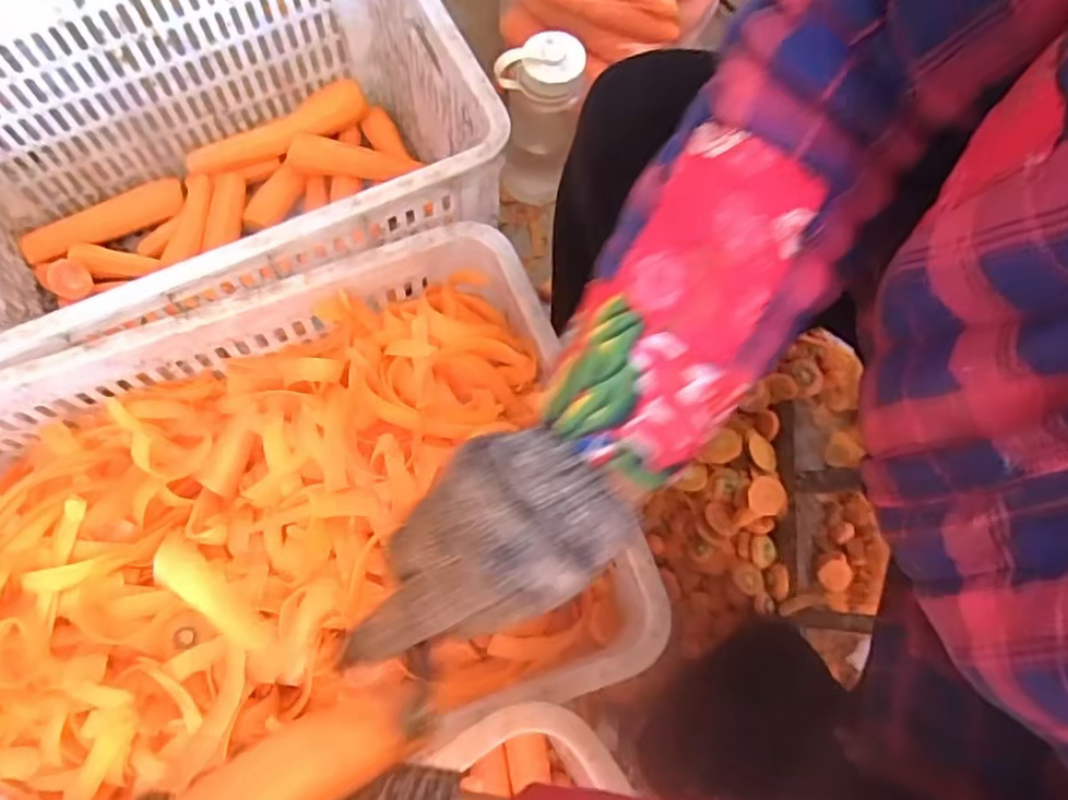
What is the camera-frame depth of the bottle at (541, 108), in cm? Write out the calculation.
Opposite edges: (538, 33), (550, 202)
Physical span across the line of sight ~ 18.9 cm
Span in pixels = sqrt((550 - 538)**2 + (202 - 33)**2) = 169 px
Focal length ~ 680 px
Depth = focal length * physical span / span in pixels = 680 * 18.9 / 169 = 76.0 cm
